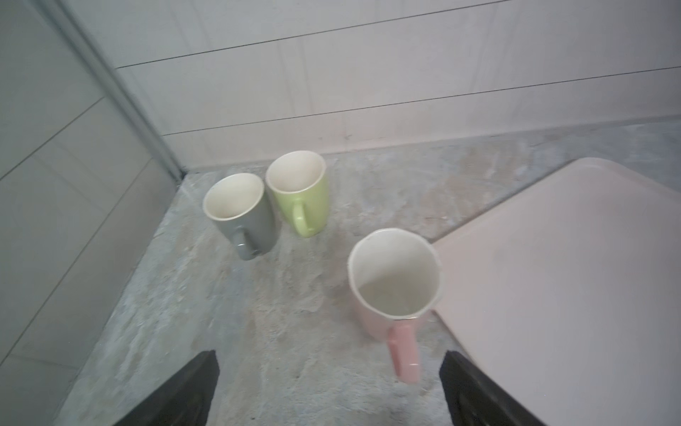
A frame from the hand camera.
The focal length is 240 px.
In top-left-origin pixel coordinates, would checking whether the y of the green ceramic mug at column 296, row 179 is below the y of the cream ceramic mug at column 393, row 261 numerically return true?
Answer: yes
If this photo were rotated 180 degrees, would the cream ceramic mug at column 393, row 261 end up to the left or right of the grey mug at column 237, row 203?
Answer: left
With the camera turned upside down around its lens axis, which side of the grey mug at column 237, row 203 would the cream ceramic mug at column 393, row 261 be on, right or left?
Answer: left
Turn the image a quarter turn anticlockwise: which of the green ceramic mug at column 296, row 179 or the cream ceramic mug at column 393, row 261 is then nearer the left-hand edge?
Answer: the green ceramic mug
